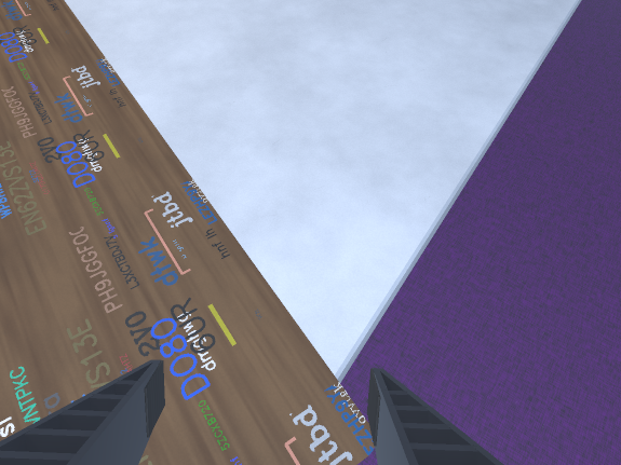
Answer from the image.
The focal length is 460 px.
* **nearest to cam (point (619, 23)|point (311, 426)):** point (311, 426)
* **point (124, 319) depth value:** 8.8 in
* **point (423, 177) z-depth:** 11.5 in
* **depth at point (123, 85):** 13.1 in
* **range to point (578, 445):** 38.5 in
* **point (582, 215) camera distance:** 53.6 in
